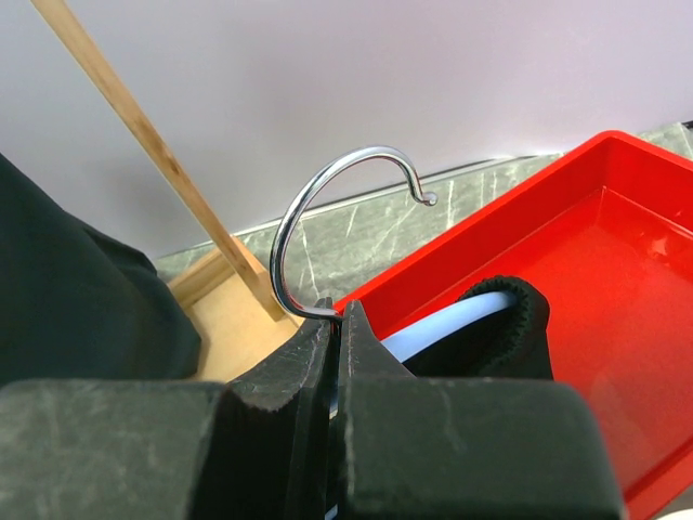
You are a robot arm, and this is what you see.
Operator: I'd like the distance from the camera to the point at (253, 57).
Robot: About 20.4 in
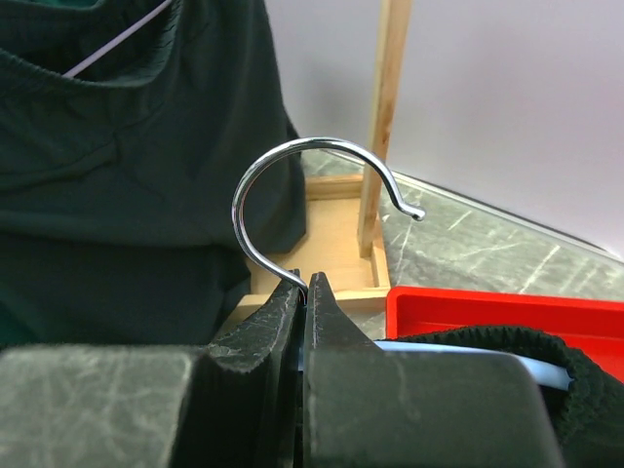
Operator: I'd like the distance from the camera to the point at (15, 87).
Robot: About 9.7 in
